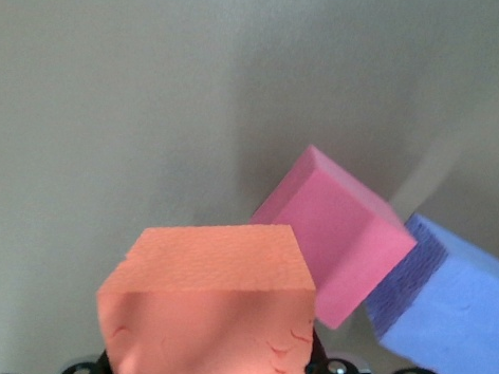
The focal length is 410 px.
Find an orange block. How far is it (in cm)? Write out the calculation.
Pixel: (207, 307)
Edge pixels: (100, 327), (312, 327)
Apparent span = 312 - 100 = 212 px
Real span ~ 5.7 cm
Depth = focal length * real span / apparent span = 410 * 5.7 / 212 = 11.0 cm
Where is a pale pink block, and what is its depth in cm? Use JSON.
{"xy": [353, 239], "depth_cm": 18.4}
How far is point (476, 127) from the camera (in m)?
0.227
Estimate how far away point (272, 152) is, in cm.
24.0
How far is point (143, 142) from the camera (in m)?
0.244
